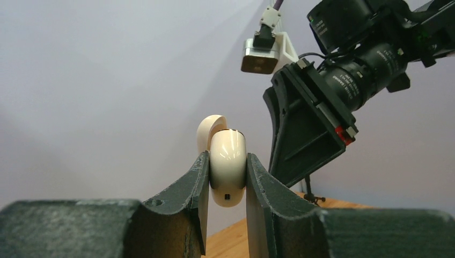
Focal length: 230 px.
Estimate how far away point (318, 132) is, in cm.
22.5
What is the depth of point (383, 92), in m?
0.76
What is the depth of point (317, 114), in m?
0.22
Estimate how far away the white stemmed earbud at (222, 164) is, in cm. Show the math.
Actual size ≈ 5.8 cm
Endpoints: (217, 115), (228, 206)
Size in pixels = √((228 − 217)² + (206 − 115)²) = 92 px
Distance from the camera = focal length × actual size ÷ size in pixels = 230 × 5.8 ÷ 92 = 14.5 cm
